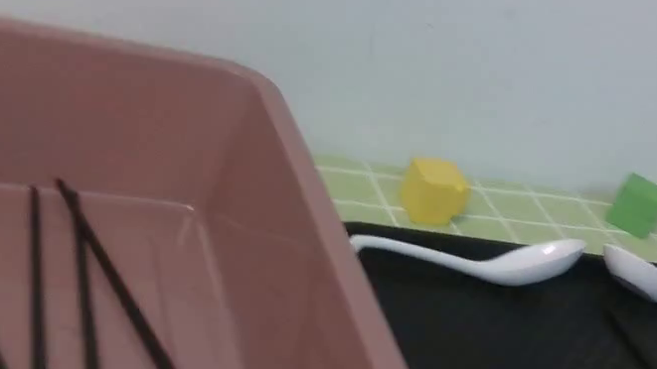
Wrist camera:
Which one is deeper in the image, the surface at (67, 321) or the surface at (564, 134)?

The surface at (564, 134)

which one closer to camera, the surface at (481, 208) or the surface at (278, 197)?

The surface at (278, 197)

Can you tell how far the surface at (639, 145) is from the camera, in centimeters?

Roughly 74.7 centimeters

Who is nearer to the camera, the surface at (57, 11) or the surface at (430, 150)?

The surface at (57, 11)

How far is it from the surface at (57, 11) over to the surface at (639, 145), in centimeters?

Roughly 47.0 centimeters

